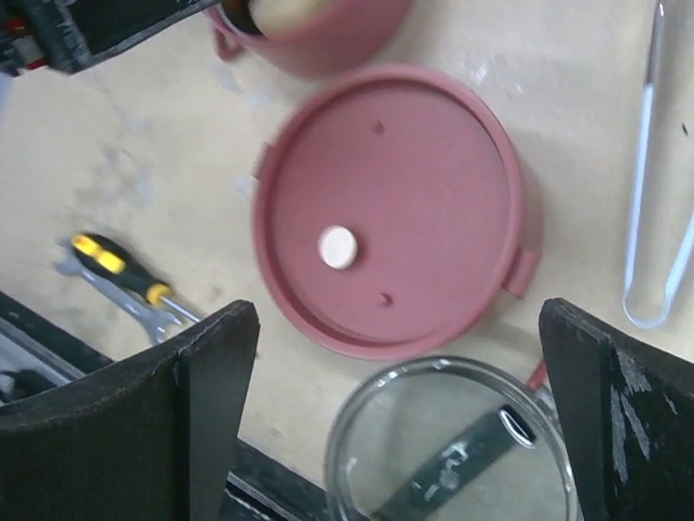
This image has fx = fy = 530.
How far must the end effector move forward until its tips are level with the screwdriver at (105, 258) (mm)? 201 millimetres
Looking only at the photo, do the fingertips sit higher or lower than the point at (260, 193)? lower
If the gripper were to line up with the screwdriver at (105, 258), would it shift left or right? left
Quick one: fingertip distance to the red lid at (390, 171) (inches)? 5.3 inches
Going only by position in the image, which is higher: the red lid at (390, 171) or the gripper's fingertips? the red lid at (390, 171)
